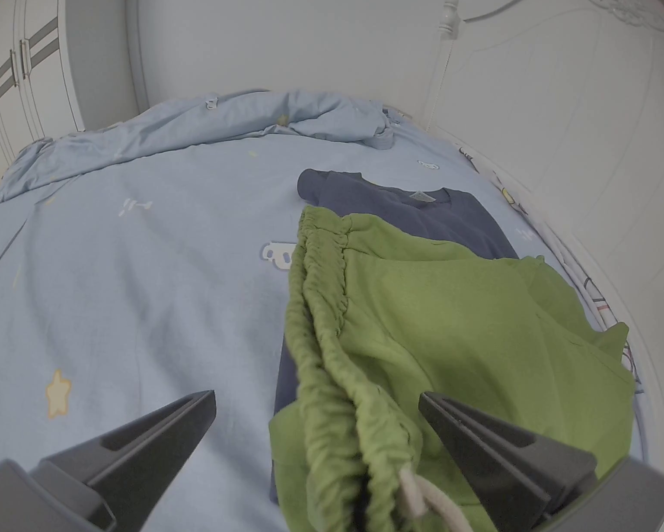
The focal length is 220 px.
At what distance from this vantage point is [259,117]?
44.5 centimetres

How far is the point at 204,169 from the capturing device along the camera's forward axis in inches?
12.36

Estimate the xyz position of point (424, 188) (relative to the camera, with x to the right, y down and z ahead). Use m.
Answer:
(0.157, -0.132, 0.361)

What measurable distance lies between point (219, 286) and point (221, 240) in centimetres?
5.9

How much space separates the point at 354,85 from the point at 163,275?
1.447 m

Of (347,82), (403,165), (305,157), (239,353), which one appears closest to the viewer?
(239,353)

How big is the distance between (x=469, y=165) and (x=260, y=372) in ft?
2.215

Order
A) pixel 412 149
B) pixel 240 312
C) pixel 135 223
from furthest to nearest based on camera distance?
pixel 412 149 > pixel 135 223 > pixel 240 312

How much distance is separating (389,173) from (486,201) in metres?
0.200

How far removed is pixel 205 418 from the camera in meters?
0.071

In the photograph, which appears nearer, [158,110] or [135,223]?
[135,223]

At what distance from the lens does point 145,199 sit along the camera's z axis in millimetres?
245

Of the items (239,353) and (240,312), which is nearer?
(239,353)

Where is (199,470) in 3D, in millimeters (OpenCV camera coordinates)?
(-70, 109, 79)

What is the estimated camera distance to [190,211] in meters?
0.232

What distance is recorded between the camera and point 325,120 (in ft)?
1.553

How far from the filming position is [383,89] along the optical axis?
114.8 centimetres

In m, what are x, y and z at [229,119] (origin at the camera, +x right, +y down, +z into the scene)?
(-0.217, -0.327, 0.419)

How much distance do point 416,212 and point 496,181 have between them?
0.420 m

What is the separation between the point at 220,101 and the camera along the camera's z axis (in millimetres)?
442

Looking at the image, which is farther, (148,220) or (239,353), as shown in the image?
(148,220)

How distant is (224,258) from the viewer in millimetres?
189

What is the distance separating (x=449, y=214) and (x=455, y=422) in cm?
24.9
